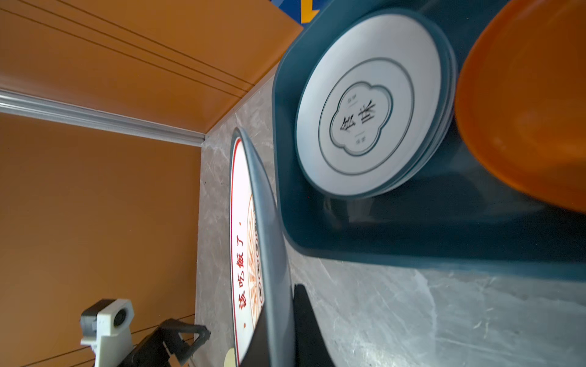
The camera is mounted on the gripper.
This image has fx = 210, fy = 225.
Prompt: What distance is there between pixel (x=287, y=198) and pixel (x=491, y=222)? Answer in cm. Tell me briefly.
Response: Pixel (x=287, y=198) and pixel (x=491, y=222) are 19.0 centimeters apart.

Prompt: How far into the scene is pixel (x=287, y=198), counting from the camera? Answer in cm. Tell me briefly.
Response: The camera sees pixel (x=287, y=198) at a depth of 26.7 centimeters.

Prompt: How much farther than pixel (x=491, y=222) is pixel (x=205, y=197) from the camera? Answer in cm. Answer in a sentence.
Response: Subtracting the depth of pixel (x=491, y=222) from that of pixel (x=205, y=197) gives 56.6 centimeters.

